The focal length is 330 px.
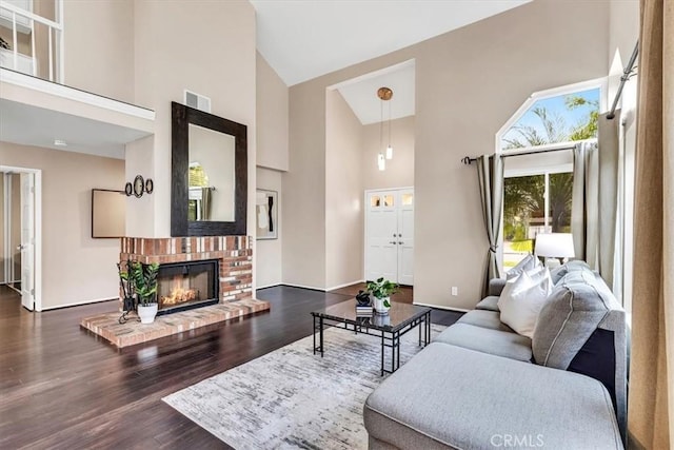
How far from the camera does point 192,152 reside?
4504mm

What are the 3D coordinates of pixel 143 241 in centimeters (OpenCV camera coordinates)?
(-250, 22, 430)

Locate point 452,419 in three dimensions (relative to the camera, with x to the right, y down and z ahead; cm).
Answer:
(46, 78, 133)

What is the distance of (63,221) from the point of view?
5.19 meters

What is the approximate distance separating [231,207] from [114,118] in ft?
6.03

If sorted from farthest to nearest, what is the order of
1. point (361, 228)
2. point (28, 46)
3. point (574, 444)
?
point (361, 228)
point (28, 46)
point (574, 444)

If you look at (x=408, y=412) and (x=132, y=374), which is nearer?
(x=408, y=412)

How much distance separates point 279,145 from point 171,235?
321 cm

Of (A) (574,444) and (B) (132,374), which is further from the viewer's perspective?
(B) (132,374)

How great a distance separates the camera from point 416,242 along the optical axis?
5.32 m

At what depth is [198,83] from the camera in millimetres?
4633

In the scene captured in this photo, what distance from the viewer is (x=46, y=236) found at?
5008 millimetres

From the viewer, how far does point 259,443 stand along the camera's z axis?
197 centimetres

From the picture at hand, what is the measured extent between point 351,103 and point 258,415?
6.25m

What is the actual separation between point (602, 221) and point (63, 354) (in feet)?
18.2

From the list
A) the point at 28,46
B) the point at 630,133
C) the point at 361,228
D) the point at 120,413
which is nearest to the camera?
the point at 120,413

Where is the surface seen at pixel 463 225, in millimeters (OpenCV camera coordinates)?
(1861, 0, 4879)

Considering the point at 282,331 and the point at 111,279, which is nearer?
the point at 282,331

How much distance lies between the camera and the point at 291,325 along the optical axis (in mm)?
4309

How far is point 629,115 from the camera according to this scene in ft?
9.39

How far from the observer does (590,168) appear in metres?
3.83

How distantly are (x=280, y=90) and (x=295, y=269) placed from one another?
3.71 metres

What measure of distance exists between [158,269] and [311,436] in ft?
10.4
